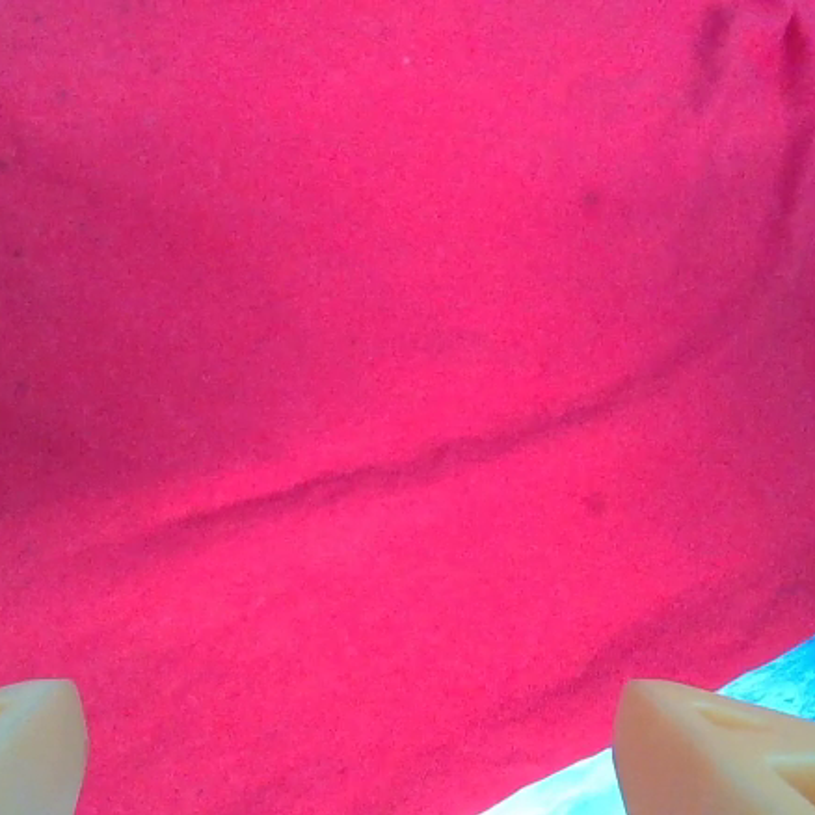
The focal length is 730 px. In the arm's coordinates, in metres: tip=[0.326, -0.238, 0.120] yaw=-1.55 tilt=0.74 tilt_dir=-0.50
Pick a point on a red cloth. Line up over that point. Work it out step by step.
Red cloth: pixel (348, 386)
Where the gripper would land: (181, 651)
Error right in the picture ≈ 0.046 m
Error up in the picture ≈ 0.074 m
Picture right, in the arm's axes = (cos(yaw), sin(yaw)) = (cos(-1.55), sin(-1.55)) = (0.021, -1.000)
Picture up, in the arm's axes = (-sin(yaw), cos(yaw)) = (1.000, 0.021)
Move = error right · picture right + error up · picture up = 0.046 · (0.021, -1.000) + 0.074 · (1.000, 0.021) = (0.075, -0.044) m
Goal = tip + move = (0.326, -0.238) + (0.075, -0.044) = (0.401, -0.282) m
Distance to move = √(0.075² + (-0.044)²) = 0.087 m
Lined up before the move (within 0.02 m)? 0.087 ≥ 0.02, so no
